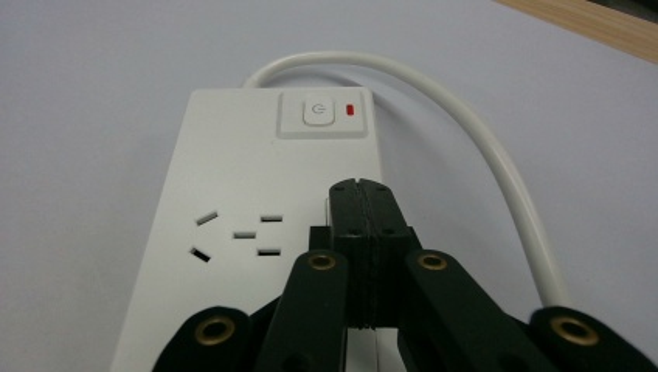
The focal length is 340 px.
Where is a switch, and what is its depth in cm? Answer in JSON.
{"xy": [320, 115], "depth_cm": 14.6}
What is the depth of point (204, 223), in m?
0.120
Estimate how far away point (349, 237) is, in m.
0.076
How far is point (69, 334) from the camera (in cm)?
12.2
